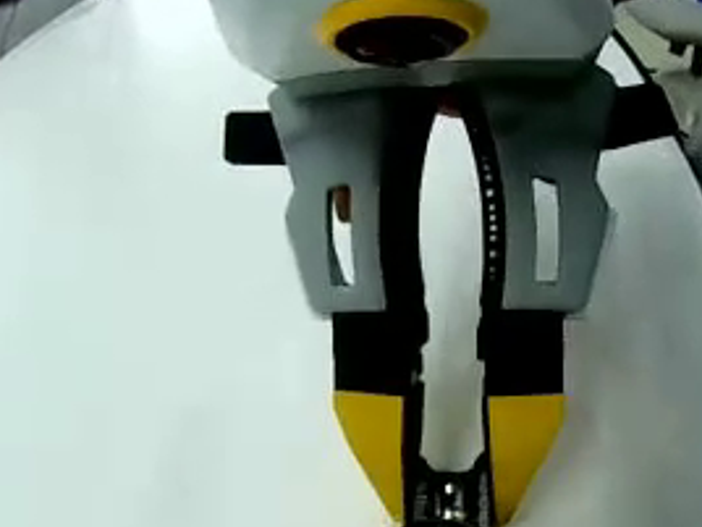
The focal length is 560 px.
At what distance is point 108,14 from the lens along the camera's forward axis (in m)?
0.952

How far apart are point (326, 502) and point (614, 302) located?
142mm

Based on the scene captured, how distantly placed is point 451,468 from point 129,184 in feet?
0.981

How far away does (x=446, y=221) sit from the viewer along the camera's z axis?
267 mm

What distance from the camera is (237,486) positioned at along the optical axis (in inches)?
7.31

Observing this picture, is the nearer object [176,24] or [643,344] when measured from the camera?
[643,344]

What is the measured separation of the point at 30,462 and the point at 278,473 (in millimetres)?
128

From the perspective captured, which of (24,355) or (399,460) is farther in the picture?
(24,355)

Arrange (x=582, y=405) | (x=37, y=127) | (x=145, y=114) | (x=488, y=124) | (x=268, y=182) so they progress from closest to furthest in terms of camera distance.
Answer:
(x=488, y=124), (x=582, y=405), (x=268, y=182), (x=145, y=114), (x=37, y=127)

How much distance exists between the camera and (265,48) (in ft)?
0.329

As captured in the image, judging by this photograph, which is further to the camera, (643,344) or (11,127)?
(11,127)

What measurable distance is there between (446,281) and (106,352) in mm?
165

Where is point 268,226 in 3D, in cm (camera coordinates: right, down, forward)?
(-4.3, -2.0, 29.2)

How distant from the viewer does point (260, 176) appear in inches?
13.03

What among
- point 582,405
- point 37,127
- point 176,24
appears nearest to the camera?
point 582,405

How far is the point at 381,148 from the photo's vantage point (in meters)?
0.146

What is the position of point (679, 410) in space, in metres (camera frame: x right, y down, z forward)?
(0.120, 0.049, 0.171)

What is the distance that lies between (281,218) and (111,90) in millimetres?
381

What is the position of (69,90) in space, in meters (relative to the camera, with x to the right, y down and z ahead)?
(-0.350, -0.234, 0.607)

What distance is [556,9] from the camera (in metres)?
0.082

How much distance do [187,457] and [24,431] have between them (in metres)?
0.100

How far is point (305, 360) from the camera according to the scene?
8.70 inches

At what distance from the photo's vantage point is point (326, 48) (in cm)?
9.9
